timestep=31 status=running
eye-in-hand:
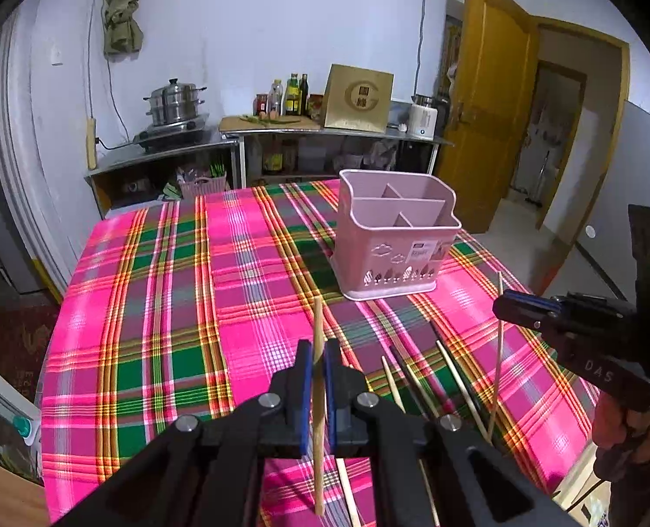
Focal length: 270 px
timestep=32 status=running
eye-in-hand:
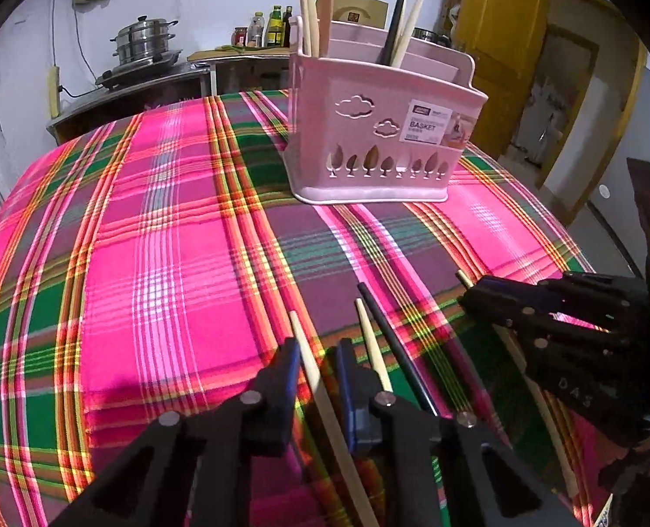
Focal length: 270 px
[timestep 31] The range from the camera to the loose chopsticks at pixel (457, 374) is 26.5 cm.
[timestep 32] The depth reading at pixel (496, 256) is 19.2 cm.
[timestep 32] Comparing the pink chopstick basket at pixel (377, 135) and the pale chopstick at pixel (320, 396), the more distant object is the pink chopstick basket.
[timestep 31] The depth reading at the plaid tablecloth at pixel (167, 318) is 28.9 cm.
